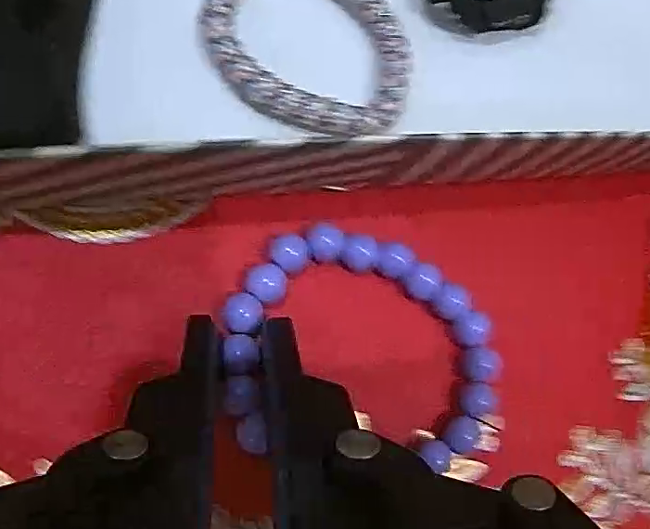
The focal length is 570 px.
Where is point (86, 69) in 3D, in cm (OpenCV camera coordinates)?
(-6.3, -5.2, 13.6)

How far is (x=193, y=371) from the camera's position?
102mm

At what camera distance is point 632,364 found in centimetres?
16.0

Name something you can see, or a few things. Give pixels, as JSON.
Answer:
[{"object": "round purple bead bracelet", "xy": [368, 338]}]

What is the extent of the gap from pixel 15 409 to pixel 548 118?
173mm

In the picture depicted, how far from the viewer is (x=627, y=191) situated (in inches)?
6.84

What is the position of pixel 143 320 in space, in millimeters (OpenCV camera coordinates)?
(-42, 14, 129)

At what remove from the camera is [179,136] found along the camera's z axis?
0.14 metres

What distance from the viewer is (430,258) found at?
0.15 metres

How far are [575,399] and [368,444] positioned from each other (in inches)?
3.77

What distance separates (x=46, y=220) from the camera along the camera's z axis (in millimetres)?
128

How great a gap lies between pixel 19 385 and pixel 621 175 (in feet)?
0.62

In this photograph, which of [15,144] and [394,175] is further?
[394,175]

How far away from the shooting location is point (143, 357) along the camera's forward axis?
0.13 meters

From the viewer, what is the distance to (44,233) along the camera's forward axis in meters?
0.13

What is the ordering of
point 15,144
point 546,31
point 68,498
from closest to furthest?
point 68,498, point 15,144, point 546,31

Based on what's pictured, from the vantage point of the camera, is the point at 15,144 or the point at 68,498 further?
the point at 15,144

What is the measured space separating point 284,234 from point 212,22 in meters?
0.06
